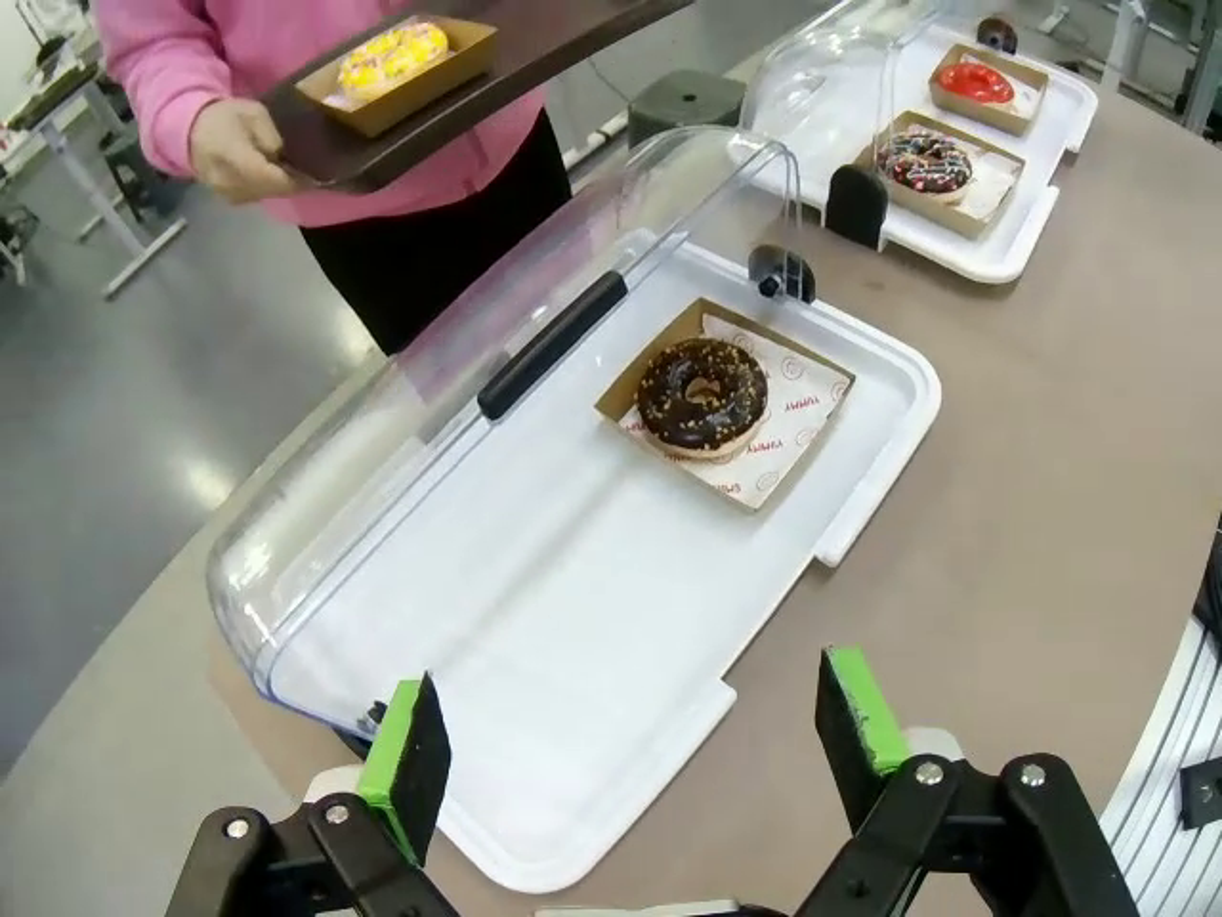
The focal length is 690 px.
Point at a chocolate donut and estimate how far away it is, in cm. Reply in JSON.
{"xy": [701, 392], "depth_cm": 48.8}
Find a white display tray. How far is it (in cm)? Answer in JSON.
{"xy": [579, 593], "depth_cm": 45.6}
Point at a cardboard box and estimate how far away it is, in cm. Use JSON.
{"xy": [1012, 123], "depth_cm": 60.1}
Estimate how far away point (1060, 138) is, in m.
0.599
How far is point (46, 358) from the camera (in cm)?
227.7
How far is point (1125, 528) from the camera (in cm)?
40.6
